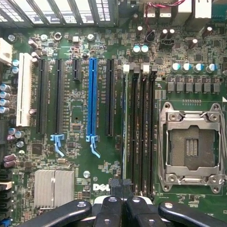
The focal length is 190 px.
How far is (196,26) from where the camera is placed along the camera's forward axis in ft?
0.701

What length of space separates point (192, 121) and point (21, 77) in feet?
0.669

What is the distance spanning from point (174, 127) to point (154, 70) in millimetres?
68

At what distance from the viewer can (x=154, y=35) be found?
21.5cm

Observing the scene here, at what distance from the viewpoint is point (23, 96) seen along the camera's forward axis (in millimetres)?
216

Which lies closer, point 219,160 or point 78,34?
point 219,160

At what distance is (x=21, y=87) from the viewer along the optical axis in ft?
0.708

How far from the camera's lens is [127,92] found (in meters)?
0.223

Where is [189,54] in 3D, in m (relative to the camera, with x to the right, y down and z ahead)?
(0.091, -0.071, 0.224)

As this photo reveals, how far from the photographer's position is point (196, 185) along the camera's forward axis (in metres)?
0.215

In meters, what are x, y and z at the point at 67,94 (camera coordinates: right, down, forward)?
(-0.056, -0.023, 0.227)

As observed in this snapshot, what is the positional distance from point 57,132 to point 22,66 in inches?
3.46

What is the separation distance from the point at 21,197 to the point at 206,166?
224 mm

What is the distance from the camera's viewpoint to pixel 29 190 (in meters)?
0.222

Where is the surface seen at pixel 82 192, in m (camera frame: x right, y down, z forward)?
(-0.036, 0.094, 0.219)

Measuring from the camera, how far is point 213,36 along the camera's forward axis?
224mm

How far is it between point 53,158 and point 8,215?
0.086m

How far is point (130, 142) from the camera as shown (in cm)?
21.8

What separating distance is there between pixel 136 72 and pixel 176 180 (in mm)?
130
